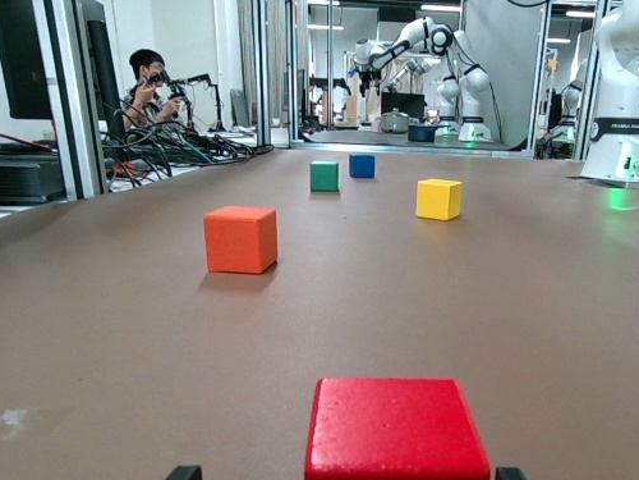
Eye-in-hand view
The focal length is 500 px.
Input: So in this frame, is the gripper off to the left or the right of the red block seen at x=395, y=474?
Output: left
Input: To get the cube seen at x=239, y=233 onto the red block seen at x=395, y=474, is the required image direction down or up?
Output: down
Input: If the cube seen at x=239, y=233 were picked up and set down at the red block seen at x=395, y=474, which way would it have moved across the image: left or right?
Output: right
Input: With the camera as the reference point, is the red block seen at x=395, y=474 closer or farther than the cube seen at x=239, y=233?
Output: closer
